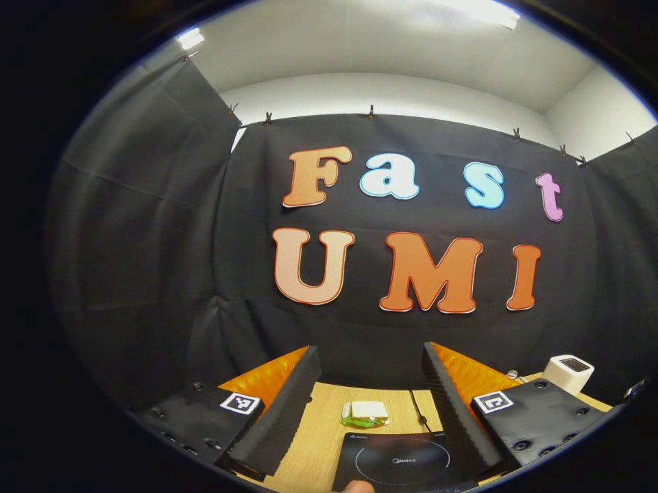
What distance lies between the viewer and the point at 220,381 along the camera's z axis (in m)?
0.644

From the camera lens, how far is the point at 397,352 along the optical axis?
67.3 cm

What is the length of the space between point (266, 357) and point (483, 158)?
54.51 inches

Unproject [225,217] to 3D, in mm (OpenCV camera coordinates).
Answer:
(-461, -143, 881)

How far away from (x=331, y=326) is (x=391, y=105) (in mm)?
1542

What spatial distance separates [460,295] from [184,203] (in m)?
1.100

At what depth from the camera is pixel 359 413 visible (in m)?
0.447

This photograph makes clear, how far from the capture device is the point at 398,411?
0.477 m

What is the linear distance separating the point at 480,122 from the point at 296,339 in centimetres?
175.4

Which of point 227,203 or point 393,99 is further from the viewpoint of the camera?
point 393,99

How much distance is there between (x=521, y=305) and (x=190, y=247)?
1.282 meters

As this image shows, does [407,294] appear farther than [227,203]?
No

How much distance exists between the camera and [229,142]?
980mm

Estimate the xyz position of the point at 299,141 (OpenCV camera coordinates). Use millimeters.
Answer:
(-166, -595, 981)

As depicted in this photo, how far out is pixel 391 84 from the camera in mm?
1279

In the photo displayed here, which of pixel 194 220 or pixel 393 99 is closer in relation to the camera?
pixel 194 220

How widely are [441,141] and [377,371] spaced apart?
44.51 inches

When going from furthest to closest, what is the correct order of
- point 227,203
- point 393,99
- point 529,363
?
point 393,99, point 227,203, point 529,363

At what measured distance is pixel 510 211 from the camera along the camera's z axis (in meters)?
0.620

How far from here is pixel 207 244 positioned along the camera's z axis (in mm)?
814

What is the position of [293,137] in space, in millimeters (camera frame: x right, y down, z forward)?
(-205, -633, 1001)

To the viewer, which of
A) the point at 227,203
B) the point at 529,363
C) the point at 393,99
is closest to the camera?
the point at 529,363

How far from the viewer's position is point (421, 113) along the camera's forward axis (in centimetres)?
109.2
